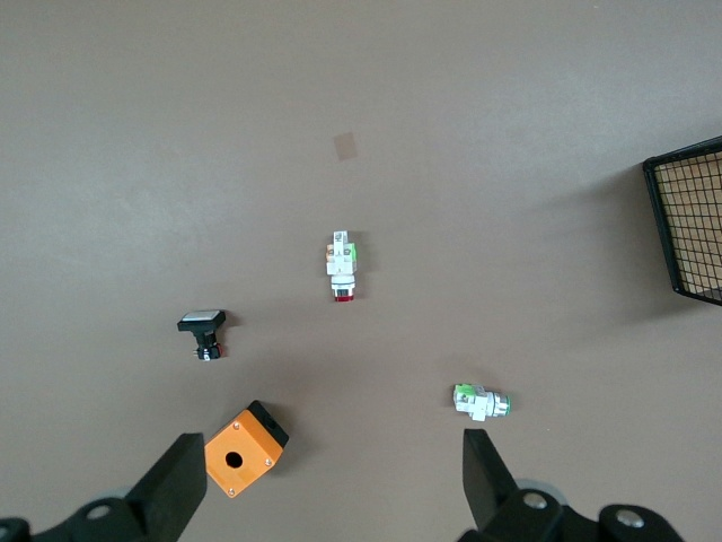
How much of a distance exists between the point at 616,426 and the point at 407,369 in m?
0.264

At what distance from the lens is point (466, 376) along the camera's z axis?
1.786 ft

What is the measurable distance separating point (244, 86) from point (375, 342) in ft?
1.152

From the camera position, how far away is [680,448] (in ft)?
1.731

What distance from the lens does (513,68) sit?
0.490 meters

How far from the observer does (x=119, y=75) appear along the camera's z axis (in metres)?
0.539

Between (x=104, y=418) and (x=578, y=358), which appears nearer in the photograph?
(x=578, y=358)

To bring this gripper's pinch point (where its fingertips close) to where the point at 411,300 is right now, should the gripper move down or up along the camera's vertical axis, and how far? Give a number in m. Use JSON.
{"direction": "up", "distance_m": 0.032}

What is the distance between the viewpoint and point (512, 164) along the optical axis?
1.653 ft

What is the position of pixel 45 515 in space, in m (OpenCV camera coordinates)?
(-0.470, 0.353, 0.641)

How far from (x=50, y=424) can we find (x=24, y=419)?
1.58 inches

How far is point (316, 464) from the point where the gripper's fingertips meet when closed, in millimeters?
463

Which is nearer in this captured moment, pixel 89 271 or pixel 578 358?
pixel 578 358

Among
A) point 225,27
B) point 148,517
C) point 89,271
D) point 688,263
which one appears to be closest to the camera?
point 148,517

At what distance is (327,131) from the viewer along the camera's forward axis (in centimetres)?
52.1

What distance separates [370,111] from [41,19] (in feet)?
1.402

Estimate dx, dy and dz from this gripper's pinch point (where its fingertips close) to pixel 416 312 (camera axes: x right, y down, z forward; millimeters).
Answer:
(75, -18, 376)

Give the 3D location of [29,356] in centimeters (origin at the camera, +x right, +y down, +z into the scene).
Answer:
(-46.9, 11.3, 60.8)

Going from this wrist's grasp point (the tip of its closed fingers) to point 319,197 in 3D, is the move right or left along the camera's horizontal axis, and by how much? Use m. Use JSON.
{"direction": "left", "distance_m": 0.044}

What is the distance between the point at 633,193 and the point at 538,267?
5.19 inches

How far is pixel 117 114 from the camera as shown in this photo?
546mm

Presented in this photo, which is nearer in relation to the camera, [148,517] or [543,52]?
[148,517]

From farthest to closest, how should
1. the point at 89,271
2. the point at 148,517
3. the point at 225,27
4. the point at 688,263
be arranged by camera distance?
the point at 89,271 → the point at 225,27 → the point at 688,263 → the point at 148,517

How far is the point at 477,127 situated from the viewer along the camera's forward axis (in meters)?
0.502

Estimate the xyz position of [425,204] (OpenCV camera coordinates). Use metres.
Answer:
(0.073, -0.084, 0.521)

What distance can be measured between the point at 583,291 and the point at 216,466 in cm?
48.8

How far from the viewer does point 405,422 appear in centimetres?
56.2
